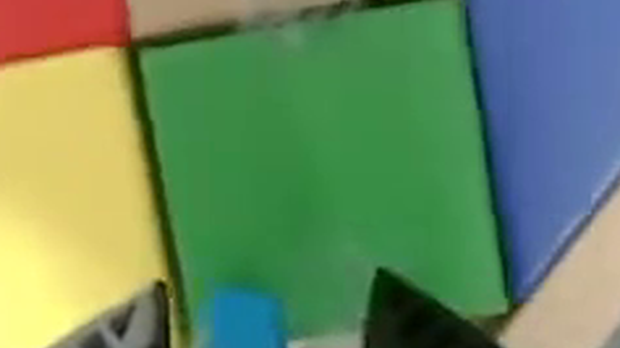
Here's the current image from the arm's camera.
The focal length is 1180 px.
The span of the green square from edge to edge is 0.036 m.
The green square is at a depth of 0.131 m.
